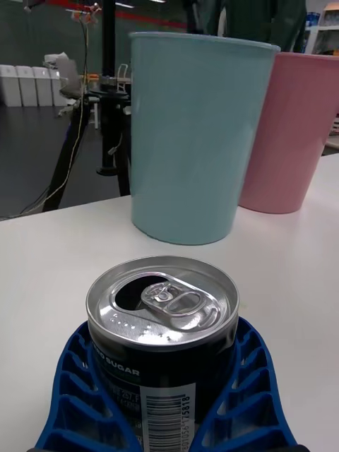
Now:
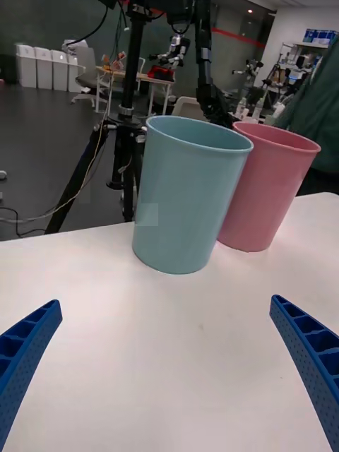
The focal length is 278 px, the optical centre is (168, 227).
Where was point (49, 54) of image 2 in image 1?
[31, 71]
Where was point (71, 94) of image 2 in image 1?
[57, 108]
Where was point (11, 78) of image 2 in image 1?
out of view
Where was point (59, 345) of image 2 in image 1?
[34, 355]
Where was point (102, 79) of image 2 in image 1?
[86, 88]
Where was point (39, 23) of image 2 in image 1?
[17, 42]
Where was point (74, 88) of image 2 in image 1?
[60, 102]
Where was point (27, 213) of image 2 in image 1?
hidden
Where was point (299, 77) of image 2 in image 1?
hidden
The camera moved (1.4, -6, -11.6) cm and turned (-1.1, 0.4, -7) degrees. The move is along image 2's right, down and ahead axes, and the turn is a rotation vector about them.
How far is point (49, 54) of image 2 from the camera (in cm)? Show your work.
Same point in image 1: (31, 71)
Lens distortion: small
With the camera's turn undone = (31, 71) rotated by (1.1, -0.4, 7) degrees = (48, 47)
Shift in y = 47 − 54 = -7 px, too small to triangulate
Estimated depth ≈ 536.1 cm
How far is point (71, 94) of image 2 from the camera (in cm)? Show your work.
Same point in image 1: (57, 108)
Lens distortion: small
With the camera's turn undone = (57, 108) rotated by (1.1, -0.4, 7) degrees = (70, 88)
Shift in y = 88 − 94 = -6 px, too small to triangulate
Estimated depth ≈ 578.5 cm
